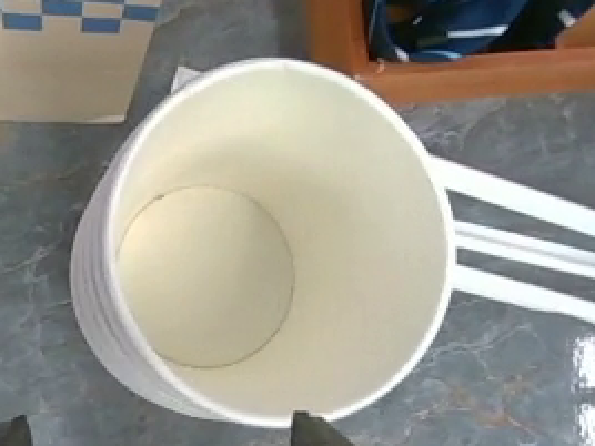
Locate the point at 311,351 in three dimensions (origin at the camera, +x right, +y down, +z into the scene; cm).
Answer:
(0.4, 3.9, 26.5)

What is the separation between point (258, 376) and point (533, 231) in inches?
7.84

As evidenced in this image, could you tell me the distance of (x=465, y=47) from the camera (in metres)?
0.365

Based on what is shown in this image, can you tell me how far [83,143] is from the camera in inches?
14.60

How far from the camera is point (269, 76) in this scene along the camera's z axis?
0.221 metres

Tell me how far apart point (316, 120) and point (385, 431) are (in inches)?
7.72

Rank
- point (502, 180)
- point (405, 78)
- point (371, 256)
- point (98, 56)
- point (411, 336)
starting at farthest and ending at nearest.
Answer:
point (502, 180) → point (405, 78) → point (98, 56) → point (371, 256) → point (411, 336)

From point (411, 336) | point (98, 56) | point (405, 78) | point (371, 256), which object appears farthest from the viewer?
point (405, 78)

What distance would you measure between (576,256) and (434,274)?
0.220m

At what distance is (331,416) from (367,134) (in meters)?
0.074

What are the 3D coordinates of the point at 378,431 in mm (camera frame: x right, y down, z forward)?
(36, 93, 390)

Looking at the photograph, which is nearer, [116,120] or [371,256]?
[371,256]

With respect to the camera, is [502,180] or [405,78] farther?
[502,180]

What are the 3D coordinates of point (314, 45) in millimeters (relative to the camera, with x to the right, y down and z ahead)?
(6, -77, 398)

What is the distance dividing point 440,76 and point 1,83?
6.81 inches

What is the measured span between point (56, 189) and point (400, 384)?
175 mm

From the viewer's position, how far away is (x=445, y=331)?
0.405m

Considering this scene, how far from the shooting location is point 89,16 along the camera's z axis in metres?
0.258

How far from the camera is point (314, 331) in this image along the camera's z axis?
27.4 centimetres

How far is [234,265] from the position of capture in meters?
0.300

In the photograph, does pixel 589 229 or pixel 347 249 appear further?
pixel 589 229

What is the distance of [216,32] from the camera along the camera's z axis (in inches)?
15.48

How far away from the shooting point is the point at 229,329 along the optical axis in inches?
11.66
